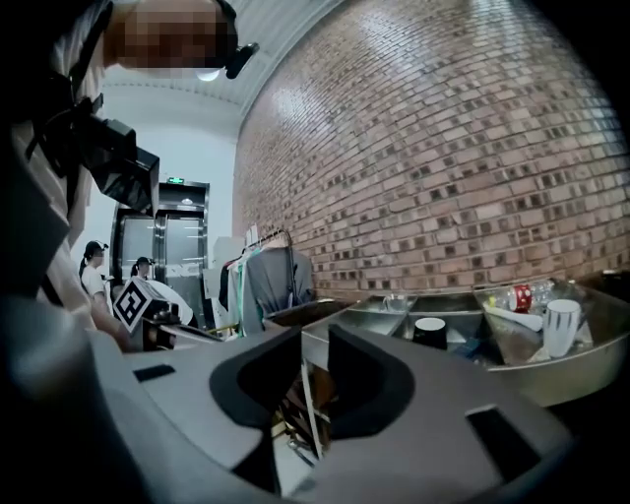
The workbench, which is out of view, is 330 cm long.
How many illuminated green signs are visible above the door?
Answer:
There is one illuminated green sign above the door.
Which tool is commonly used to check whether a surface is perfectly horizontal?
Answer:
A spirit level
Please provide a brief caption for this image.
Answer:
A gripper's view of a room with metal trays, hanging clothes and a brick-patterned wall.
What's the camera depth reading for the spot at pixel (445, 199)? Roughly is fine.
Answer:
It's roughly 0.5 m from the lens.
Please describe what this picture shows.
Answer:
A wide-angle view past a dark gripper shows metal trays holding various items beside a brick-patterned wall, with clothes on a rack, people and a glass door in the background.
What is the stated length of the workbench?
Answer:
The workbench is stated to be 330 cm long.
Does the black cup at (430, 332) lie farther from the camera than the spot at pixel (191, 156)? Return a boolean.
Answer:
false
